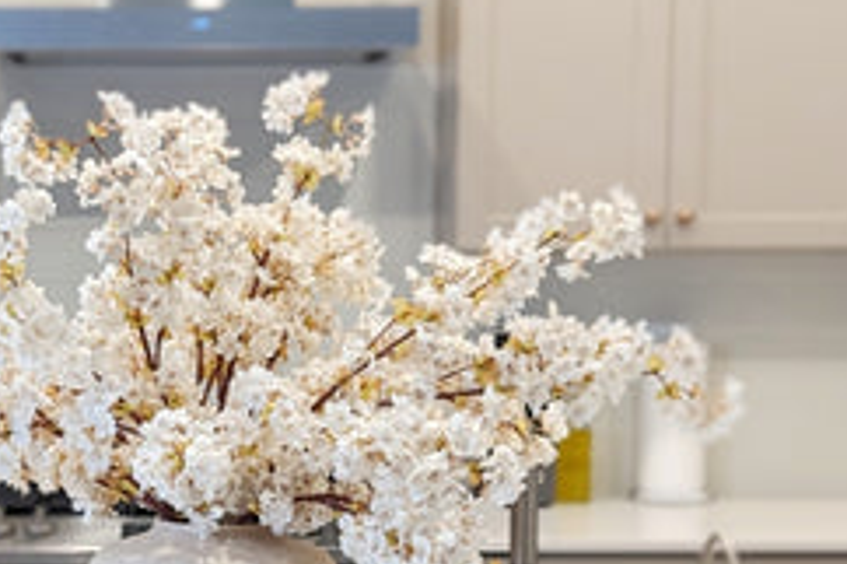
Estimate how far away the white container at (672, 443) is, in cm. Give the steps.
Endpoints: (655, 397), (652, 505)
True span ≈ 21.0 cm
Apparent span = √((655 - 652)² + (505 - 397)²) = 108 px
Focal length ≈ 2200 px
Distance from the camera = focal length × true span / apparent span = 2200 × 21.0 / 108 = 427.8 cm
